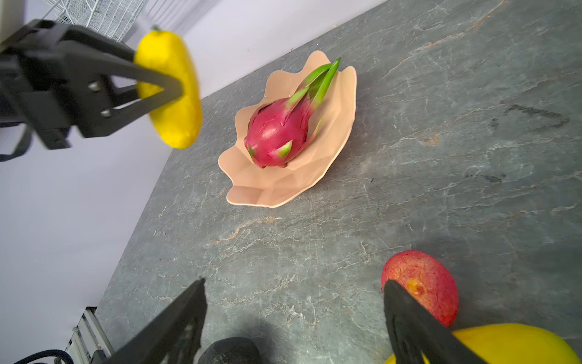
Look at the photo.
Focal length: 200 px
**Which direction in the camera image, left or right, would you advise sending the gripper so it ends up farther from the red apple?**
left

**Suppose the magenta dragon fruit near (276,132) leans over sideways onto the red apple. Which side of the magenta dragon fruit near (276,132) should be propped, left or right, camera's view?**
right

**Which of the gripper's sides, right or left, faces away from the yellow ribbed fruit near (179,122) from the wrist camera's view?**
right

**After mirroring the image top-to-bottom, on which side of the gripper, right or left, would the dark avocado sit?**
left

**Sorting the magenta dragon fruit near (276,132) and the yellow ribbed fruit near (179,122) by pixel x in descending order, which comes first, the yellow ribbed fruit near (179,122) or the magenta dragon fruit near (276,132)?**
the magenta dragon fruit

